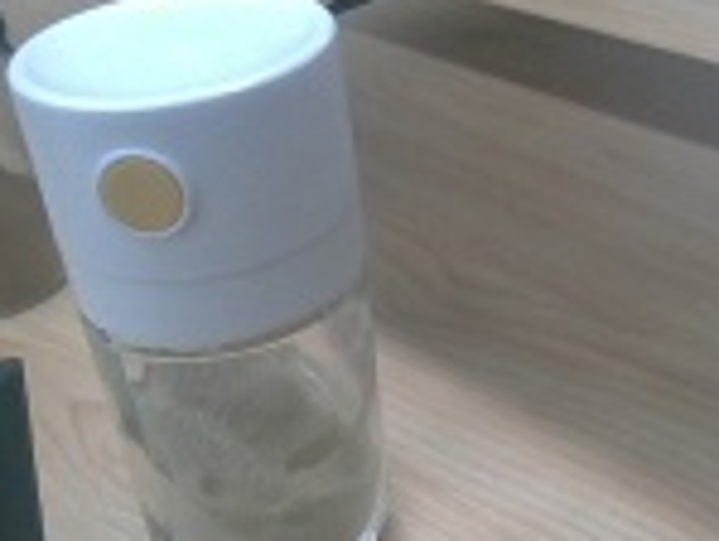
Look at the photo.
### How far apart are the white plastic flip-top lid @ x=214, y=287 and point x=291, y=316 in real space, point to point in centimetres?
1.9

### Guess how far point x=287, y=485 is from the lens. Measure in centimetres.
25.8

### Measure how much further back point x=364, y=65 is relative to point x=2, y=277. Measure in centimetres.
20.0

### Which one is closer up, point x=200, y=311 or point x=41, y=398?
point x=200, y=311

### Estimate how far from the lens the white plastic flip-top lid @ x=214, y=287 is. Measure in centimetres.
22.2

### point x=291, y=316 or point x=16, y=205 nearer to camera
point x=291, y=316

